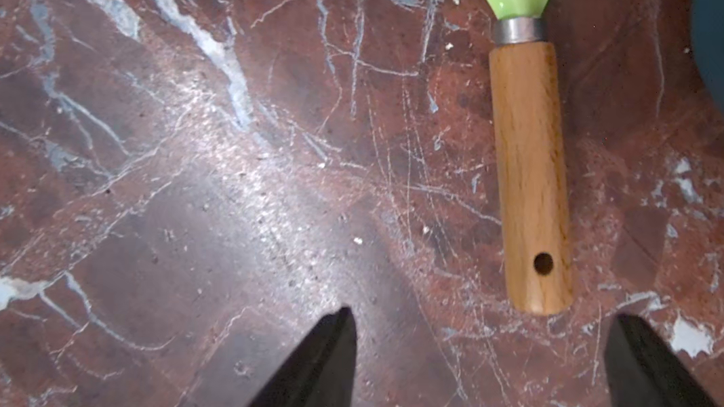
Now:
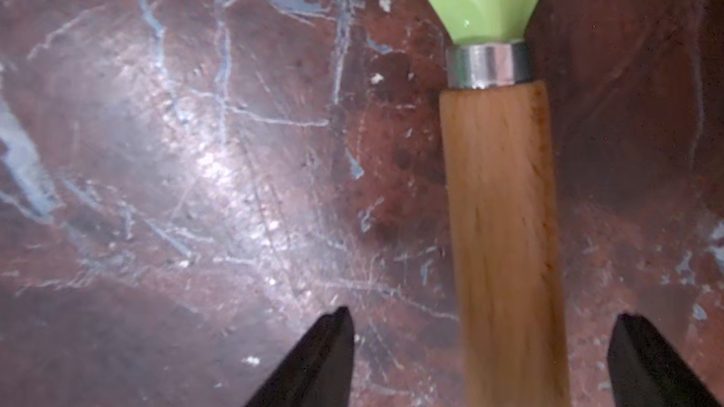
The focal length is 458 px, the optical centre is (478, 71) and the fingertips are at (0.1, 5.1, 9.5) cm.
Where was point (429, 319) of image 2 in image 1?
[476, 219]
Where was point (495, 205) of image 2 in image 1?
[522, 112]
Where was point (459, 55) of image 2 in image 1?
[501, 26]
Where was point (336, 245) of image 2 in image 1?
[417, 158]
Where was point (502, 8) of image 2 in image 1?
out of view
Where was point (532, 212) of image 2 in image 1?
[545, 118]
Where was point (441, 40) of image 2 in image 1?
[489, 22]
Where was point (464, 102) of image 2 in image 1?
[504, 51]
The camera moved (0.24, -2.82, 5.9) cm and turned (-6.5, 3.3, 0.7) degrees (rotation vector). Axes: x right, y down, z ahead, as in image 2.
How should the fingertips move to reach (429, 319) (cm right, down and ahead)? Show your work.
In image 1: (476, 219)
Lens distortion: small
Without the rotation = (476, 219) rotated by (6.5, -3.3, -0.7) degrees = (451, 164)
Shift in y = 164 − 319 = -155 px
Pixels from centre = 164 − 71 = 93 px
Depth = (focal length × move down − pixels from centre × move ahead) ÷ shift = (458 × (-2.82) − 93 × 5.9) ÷ (-155) = (-1291.56 − 548.7) ÷ (-155) = -1840.26 ÷ (-155) = 11.9 cm
Right of the camera ≈ -1.3 cm
Down from the camera ≈ 6.0 cm
Offset = (right, down, depth) − fingertips = (-1.3, 6.0, 11.9) − (0.1, 5.1, 9.5) = (-1.4, 0.9, 2.4) cm
Between the fingers? no
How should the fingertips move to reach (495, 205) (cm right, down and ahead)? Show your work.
In image 1: (522, 112)
Lens distortion: small
Without the rotation = (522, 112) rotated by (6.5, -3.3, -0.7) degrees = (496, 59)
Shift in y = 59 − 205 = -146 px
Pixels from centre = 59 − 71 = -12 px
Depth = (focal length × move down − pixels from centre × move ahead) ÷ shift = (458 × (-2.82) − (-12) × 5.9) ÷ (-146) = (-1291.56 − (-70.8)) ÷ (-146) = -1220.76 ÷ (-146) = 8.4 cm
Right of the camera = (x − centre x) × depth ÷ focal length = (495 − 478) × 8.4 ÷ 458 = 0.3 cm
Down from the camera = (y − centre y) × depth ÷ focal length = (205 − 71) × 8.4 ÷ 458 = 2.5 cm
Offset = (right, down, depth) − fingertips = (0.3, 2.5, 8.4) − (0.1, 5.1, 9.5) = (0.2, -2.6, -1.1) cm
Between the fingers? no
